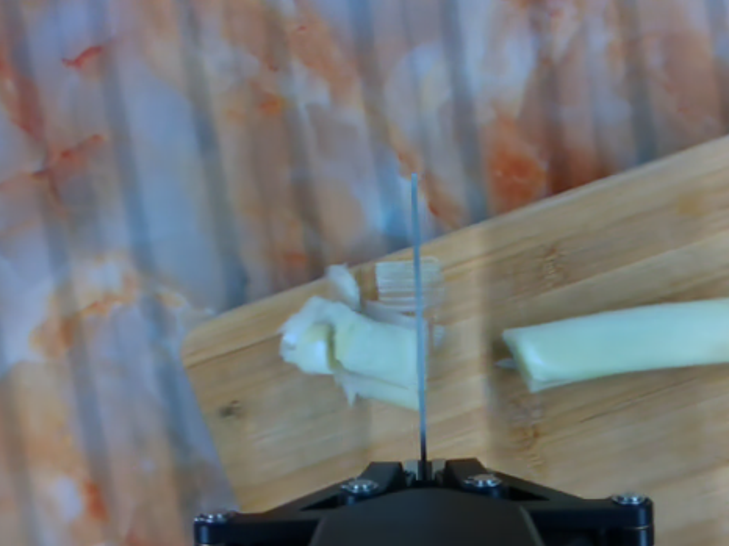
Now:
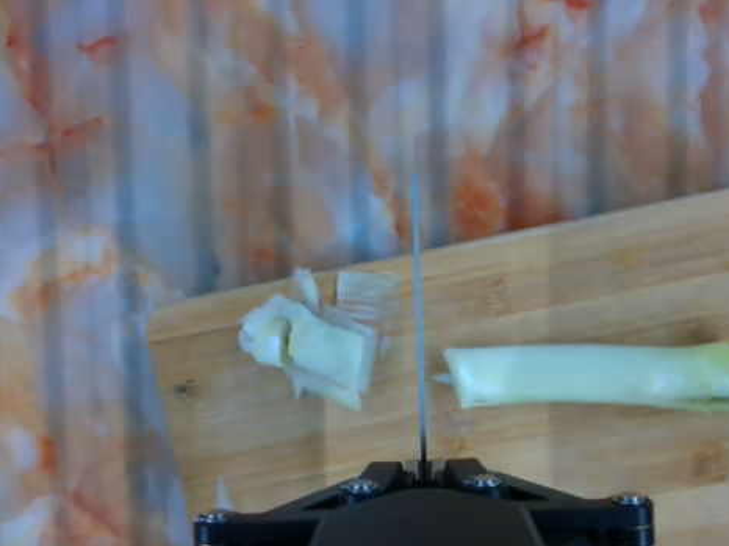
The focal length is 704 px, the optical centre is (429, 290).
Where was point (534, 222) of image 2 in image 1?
[580, 181]
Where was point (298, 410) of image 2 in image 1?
[353, 418]
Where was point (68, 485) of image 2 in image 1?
[119, 530]
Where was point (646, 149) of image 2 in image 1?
[693, 84]
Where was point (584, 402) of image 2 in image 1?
[662, 369]
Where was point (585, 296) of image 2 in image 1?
[649, 253]
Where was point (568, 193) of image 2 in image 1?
[614, 144]
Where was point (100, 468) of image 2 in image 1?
[151, 507]
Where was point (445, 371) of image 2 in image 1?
[506, 355]
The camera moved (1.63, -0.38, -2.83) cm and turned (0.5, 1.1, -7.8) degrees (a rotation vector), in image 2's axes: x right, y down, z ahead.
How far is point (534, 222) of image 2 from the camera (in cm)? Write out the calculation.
Match in image 1: (580, 181)
Lens distortion: small
Without the rotation = (580, 181) rotated by (-0.5, -1.1, 7.8) degrees = (579, 208)
Parallax in x = 579 - 534 = 45 px
Pixels from centre = 579 - 429 = 150 px
Depth = (focal length * move right - pixels from centre * move ahead) / parallax = (704 * 1.63 - 150 * (-2.83)) / 45 = (1147.52 - (-424.5)) / 45 = 1572.02 / 45 = 34.9 cm
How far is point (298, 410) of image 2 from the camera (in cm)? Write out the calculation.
Match in image 1: (353, 418)
Lens distortion: small
Without the rotation = (353, 418) rotated by (-0.5, -1.1, 7.8) degrees = (322, 412)
Parallax in x = 322 - 298 = 24 px
Pixels from centre = 322 - 429 = -107 px
Depth = (focal length * move right - pixels from centre * move ahead) / parallax = (704 * 1.63 - (-107) * (-2.83)) / 24 = (1147.52 - 302.81) / 24 = 844.71 / 24 = 35.2 cm
